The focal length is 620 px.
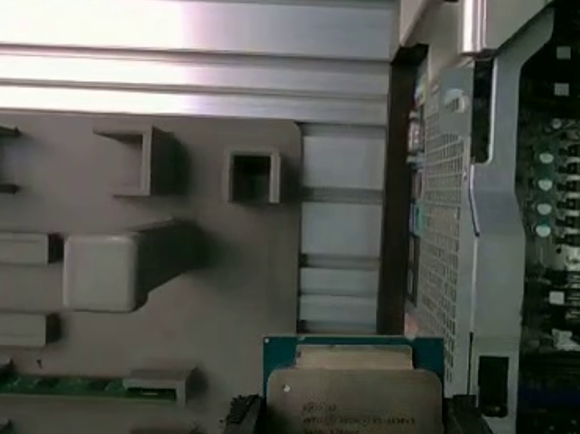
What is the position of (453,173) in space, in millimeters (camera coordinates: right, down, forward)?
(64, -17, 240)

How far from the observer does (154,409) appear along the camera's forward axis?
0.376 m

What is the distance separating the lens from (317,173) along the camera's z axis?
37.3 centimetres

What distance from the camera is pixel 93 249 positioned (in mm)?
234

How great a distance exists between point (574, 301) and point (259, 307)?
0.181 metres

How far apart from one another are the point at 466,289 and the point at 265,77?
0.210 metres

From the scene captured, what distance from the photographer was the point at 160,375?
366mm

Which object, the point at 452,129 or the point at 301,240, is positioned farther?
the point at 301,240

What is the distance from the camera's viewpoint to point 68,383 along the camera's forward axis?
0.368m

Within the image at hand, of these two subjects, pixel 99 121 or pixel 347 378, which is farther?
pixel 99 121

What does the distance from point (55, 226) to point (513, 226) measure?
0.900ft

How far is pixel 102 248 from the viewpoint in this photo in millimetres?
234

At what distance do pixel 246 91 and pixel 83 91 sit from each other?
10.0 centimetres

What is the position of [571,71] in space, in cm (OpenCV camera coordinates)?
(15.9, -8.2, 34.0)

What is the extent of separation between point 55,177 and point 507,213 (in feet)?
0.892

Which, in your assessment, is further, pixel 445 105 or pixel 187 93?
pixel 187 93

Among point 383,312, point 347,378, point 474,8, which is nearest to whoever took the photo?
point 347,378

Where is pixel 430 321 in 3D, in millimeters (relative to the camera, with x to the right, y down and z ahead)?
(63, 47, 279)

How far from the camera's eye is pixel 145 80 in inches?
14.84

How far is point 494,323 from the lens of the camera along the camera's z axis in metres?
0.203

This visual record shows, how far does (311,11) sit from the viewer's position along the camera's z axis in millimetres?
369

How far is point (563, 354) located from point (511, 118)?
192 mm

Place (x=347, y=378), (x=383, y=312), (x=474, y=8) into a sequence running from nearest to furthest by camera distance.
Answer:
(x=347, y=378) < (x=474, y=8) < (x=383, y=312)
